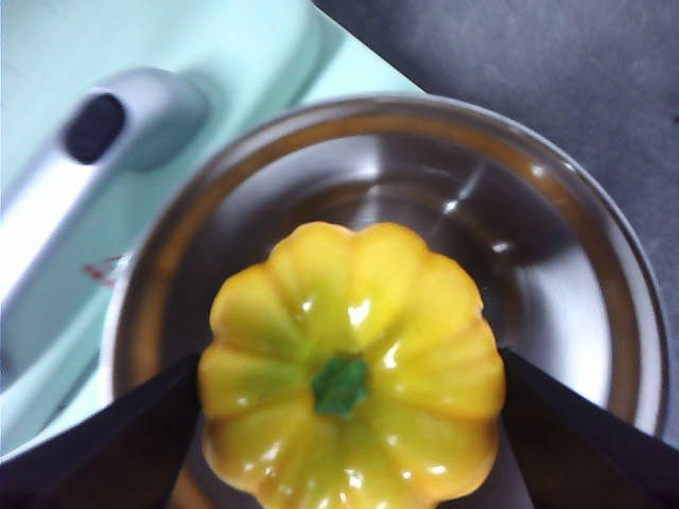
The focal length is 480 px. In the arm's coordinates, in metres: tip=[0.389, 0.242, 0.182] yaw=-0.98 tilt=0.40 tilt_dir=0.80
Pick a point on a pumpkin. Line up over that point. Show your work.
Pumpkin: at (352, 425)
Spot straight below the gripper: (351, 367)
Error right in the image: about 0.002 m
Error up in the image: about -0.005 m
Image right, in the arm's axes = (cos(yaw), sin(yaw)) = (cos(-0.98), sin(-0.98)) = (0.557, -0.830)
Image up, in the arm's axes = (-sin(yaw), cos(yaw)) = (0.830, 0.557)
Move = error right * image right + error up * image up = 0.002 * (0.557, -0.830) + (-0.005) * (0.830, 0.557) = (-0.003, -0.004) m
New position = tip + move = (0.389, 0.242) + (-0.003, -0.004) = (0.386, 0.238) m
Length of the move = sqrt((-0.003)^2 + (-0.004)^2) = 0.005 m
Already lined up (within 0.02 m)? 0.005 < 0.02, so yes
